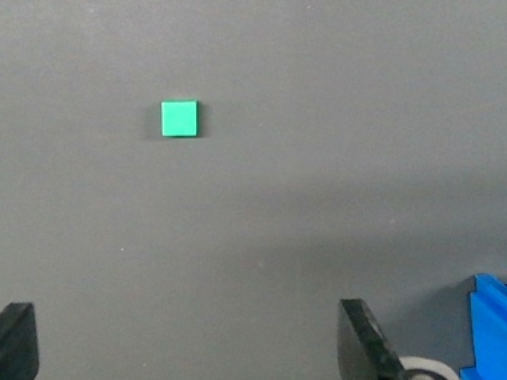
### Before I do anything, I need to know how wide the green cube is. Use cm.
Roughly 3.7 cm

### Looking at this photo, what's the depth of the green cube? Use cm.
Roughly 54.5 cm

